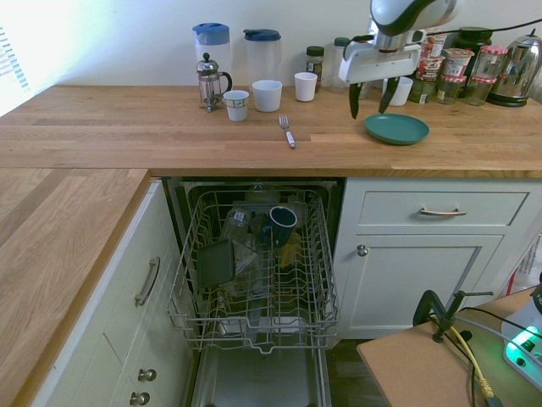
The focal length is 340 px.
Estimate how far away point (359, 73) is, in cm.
75.2
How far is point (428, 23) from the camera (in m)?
0.604
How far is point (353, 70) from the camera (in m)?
0.742
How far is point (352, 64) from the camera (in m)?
0.731
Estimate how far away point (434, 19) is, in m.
0.598
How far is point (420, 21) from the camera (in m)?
0.585
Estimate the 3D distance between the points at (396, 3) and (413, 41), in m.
0.206
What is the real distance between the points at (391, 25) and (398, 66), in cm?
21.7
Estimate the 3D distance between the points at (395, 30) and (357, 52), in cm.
13.4
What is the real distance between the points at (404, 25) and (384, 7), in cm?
4.7
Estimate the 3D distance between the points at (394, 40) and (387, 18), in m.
0.141
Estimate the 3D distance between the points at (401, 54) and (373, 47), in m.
0.086
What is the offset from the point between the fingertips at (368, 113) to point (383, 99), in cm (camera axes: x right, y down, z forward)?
3.5, -3.3, -0.4
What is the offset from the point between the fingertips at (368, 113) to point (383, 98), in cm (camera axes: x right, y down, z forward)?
3.5, -3.5, -0.5
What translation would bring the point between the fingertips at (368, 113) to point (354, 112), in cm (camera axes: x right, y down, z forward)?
-4.4, 0.5, -2.8
